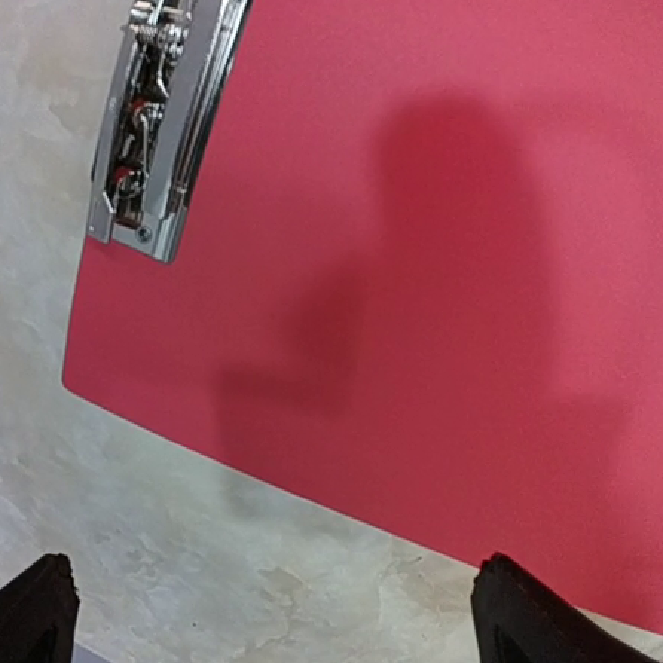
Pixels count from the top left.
Tell me the along-axis distance from the gripper's tips to the silver clip seen at (x=185, y=24). Use centimetres.
8.3 cm

how far to the red plastic book-style folder seen at (x=449, y=309) from the fingertips
Use centimetres.
9.2 cm

In the gripper's own coordinates, how far up or down is the silver clip seen at (x=185, y=24) from its approach axis? Use centimetres.
up by 11.2 cm

For the next grasp on the silver clip seen at (x=185, y=24), shift left or shift right?
left

